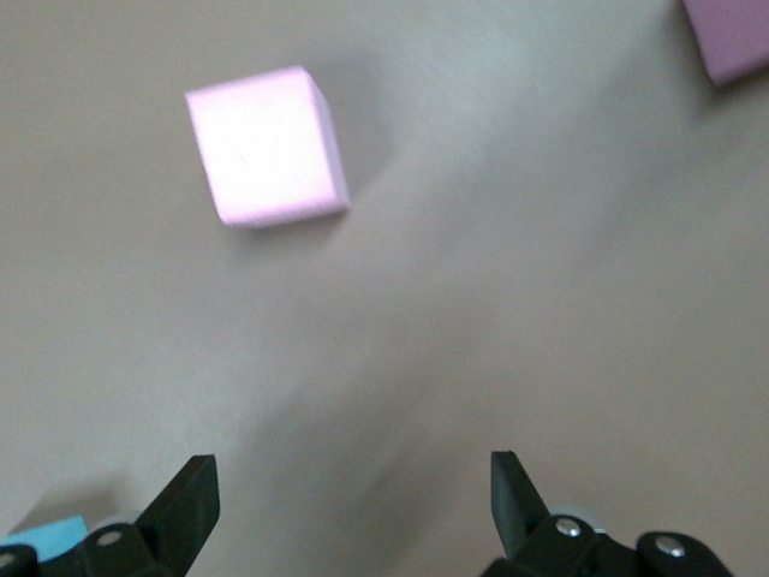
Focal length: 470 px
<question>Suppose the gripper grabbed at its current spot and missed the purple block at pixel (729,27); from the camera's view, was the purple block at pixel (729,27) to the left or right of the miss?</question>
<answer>right</answer>
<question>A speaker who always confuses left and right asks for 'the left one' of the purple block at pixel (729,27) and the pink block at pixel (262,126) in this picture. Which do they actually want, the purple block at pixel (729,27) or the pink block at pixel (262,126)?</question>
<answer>the purple block</answer>
